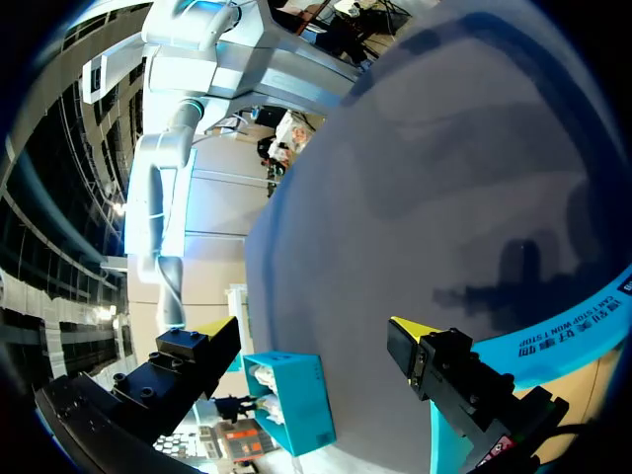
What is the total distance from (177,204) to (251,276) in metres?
1.20

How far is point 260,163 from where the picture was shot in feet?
9.43

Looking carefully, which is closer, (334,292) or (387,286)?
(387,286)

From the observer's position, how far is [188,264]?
2013mm

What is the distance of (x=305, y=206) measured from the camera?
62.4cm

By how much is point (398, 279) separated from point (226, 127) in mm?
3353

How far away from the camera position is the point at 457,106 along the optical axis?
22.8 cm

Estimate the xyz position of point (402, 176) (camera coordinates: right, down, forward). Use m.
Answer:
(0.159, -0.118, 0.338)

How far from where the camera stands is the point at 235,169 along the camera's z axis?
2626 millimetres

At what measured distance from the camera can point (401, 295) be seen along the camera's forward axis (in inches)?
12.90

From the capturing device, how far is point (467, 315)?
222mm

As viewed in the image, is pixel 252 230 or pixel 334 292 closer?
pixel 334 292

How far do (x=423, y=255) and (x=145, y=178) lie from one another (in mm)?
739

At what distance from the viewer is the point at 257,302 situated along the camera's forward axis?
0.98 m

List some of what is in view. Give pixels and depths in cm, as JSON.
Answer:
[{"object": "shoebox", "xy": [296, 394], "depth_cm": 42.8}]

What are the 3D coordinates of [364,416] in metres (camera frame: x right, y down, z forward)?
(0.116, 0.398, 0.343)

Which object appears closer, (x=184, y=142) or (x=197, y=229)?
(x=184, y=142)

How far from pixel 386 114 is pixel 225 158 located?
2.78 m
